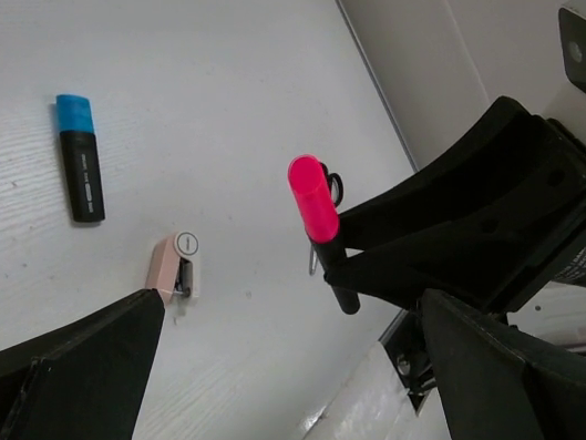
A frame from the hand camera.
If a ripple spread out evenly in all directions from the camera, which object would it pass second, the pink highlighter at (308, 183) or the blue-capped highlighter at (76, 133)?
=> The blue-capped highlighter.
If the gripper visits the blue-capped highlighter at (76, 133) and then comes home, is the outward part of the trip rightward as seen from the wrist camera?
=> No.
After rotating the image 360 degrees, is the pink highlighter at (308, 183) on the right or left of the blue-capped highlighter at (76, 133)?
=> Right.
